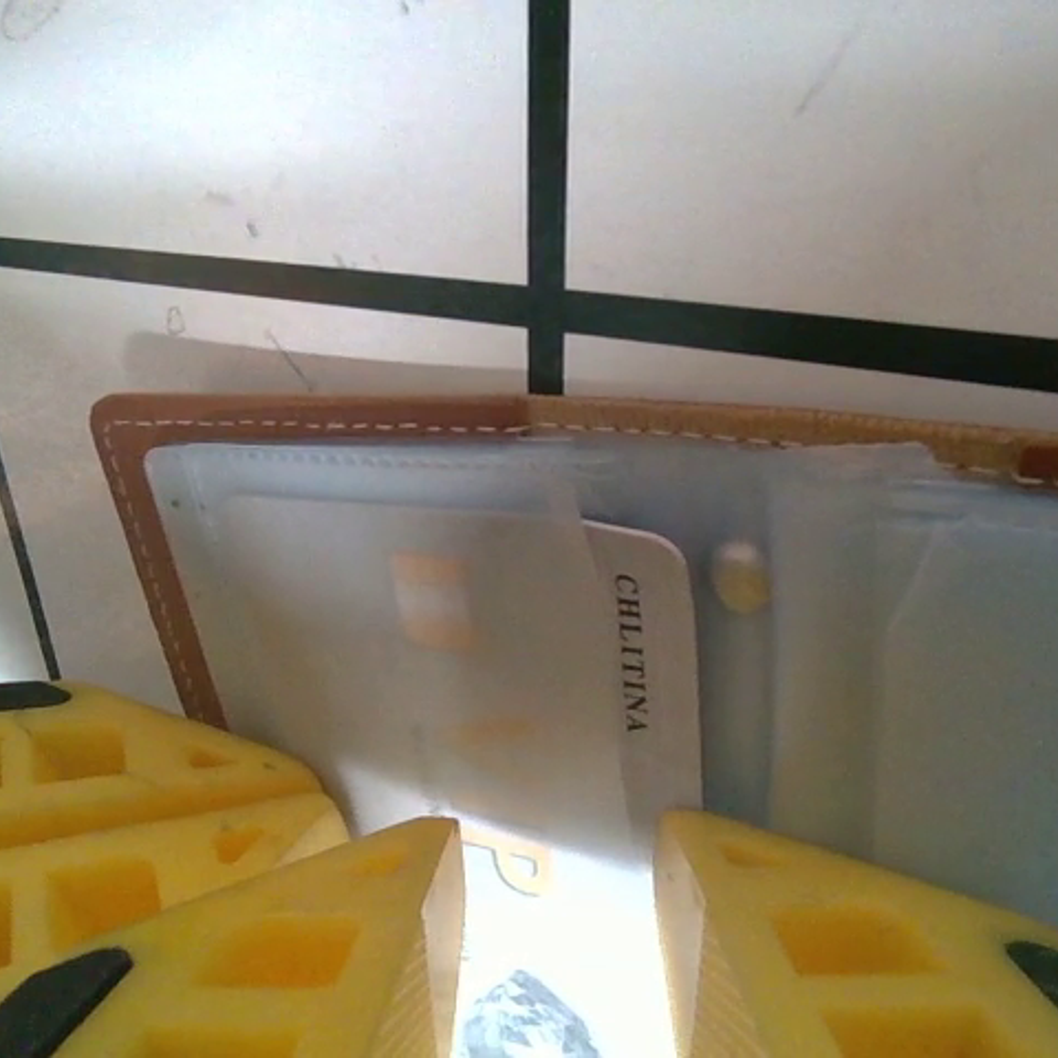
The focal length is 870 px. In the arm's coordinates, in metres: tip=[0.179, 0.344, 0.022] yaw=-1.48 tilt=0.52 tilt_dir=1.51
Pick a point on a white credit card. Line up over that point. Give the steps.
White credit card: at (655, 662)
Going straight down, the gripper lands at: (577, 840)
Offset right in the picture ≈ 0.009 m
Offset up in the picture ≈ 0.026 m
Picture right, in the arm's axes = (cos(yaw), sin(yaw)) = (cos(-1.48), sin(-1.48)) = (0.091, -0.996)
Picture up, in the arm's axes = (-sin(yaw), cos(yaw)) = (0.996, 0.091)
Move = offset right × picture right + offset up × picture up = 0.009 × (0.091, -0.996) + 0.026 × (0.996, 0.091) = (0.027, -0.007) m
New position = tip + move = (0.179, 0.344) + (0.027, -0.007) = (0.206, 0.337) m
Length of the move = √(0.027² + (-0.007)²) = 0.028 m
Already lined up (within 0.02 m)? 0.028 ≥ 0.02, so no
